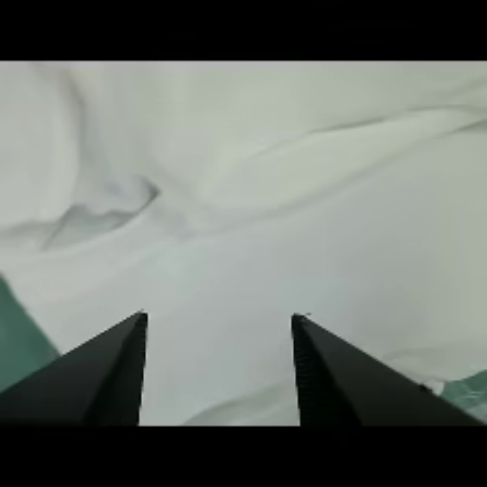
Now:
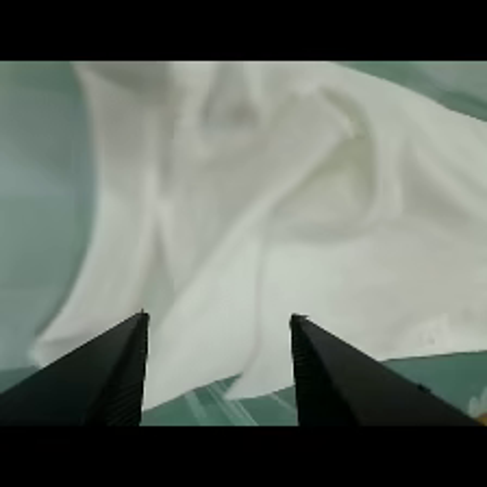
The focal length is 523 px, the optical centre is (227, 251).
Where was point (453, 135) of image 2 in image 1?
out of view
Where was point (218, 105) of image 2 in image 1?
out of view
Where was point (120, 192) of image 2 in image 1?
out of view
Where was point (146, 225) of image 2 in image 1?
out of view
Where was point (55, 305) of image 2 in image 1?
out of view
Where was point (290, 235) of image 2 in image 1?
out of view
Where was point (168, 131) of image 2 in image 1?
out of view
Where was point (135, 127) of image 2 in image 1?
out of view
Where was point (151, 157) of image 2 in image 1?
out of view
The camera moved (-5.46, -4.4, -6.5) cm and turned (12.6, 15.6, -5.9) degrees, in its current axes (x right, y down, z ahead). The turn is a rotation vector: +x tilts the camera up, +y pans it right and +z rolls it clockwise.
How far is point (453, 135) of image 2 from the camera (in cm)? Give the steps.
Match in image 1: out of view, so can't triangulate
Depth by eye ≈ 31.4 cm
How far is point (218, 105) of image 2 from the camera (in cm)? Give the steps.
Match in image 1: out of view, so can't triangulate
Depth by eye ≈ 22.1 cm
